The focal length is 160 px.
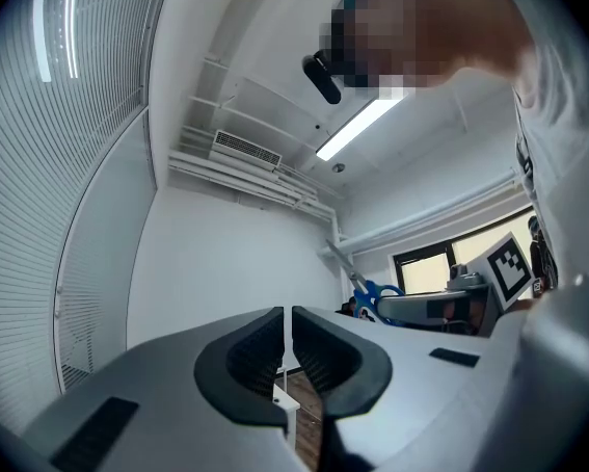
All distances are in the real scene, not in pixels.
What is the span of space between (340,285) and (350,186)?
1989mm

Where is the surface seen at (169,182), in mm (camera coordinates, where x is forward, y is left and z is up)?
(1763, 1736, 749)

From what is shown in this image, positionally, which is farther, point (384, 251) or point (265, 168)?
point (384, 251)

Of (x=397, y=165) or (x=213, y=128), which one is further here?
(x=397, y=165)

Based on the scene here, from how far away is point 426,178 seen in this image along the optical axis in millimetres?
1908

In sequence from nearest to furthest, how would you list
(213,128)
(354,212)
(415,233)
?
(213,128) < (415,233) < (354,212)

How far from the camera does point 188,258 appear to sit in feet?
5.464

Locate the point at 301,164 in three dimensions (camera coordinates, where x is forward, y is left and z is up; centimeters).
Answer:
(238.8, -12.3, 114.6)

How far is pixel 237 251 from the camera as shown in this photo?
6.820 feet

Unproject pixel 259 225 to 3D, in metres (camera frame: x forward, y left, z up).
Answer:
(2.418, 0.555, 0.172)

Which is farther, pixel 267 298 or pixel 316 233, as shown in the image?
pixel 316 233

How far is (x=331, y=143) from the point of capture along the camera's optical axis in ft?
5.359

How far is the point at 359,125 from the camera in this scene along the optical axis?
1416 millimetres

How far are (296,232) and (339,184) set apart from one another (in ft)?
4.271

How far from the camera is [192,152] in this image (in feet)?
5.902

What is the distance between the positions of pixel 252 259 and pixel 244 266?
0.165 metres

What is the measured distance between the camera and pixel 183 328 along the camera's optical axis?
53.90 inches

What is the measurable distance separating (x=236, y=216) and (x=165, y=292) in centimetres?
137.6

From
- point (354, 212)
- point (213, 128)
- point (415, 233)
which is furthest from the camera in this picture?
point (354, 212)

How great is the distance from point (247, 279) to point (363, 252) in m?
1.945

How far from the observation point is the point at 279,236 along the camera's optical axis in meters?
2.576

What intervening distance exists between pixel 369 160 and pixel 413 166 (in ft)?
2.466

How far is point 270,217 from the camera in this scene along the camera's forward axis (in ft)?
8.521
